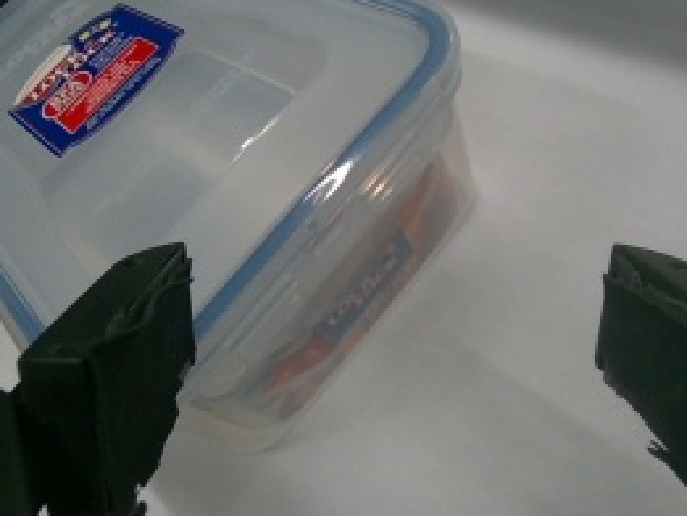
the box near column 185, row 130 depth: 14.7 centimeters
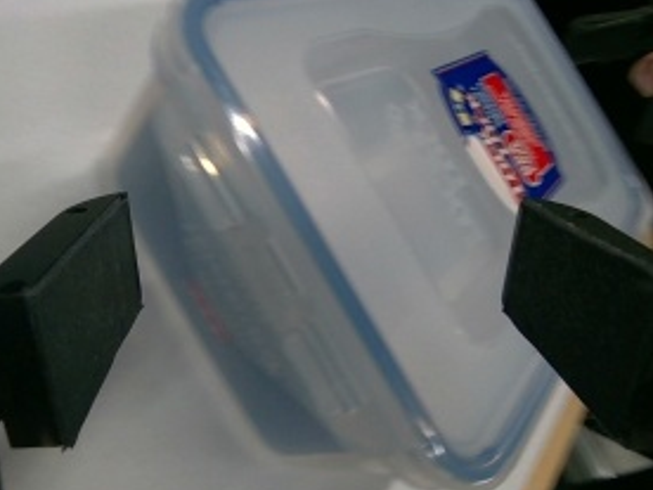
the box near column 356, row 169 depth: 11.5 centimeters
